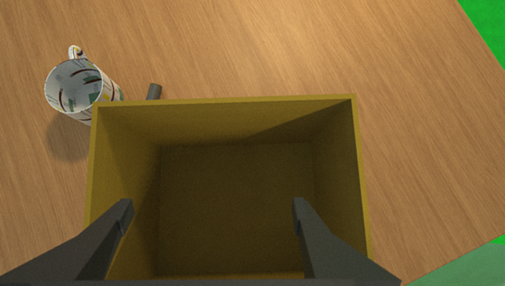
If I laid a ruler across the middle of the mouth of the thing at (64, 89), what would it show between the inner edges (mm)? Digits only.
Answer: 76
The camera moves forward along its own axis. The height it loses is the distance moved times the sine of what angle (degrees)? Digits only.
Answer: 78
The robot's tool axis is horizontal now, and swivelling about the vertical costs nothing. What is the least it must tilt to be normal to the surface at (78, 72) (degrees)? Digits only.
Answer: 0
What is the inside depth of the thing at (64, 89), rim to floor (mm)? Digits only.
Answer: 64
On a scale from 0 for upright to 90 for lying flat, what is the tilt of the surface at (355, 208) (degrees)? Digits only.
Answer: 0
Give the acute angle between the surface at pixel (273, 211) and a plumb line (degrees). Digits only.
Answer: 90
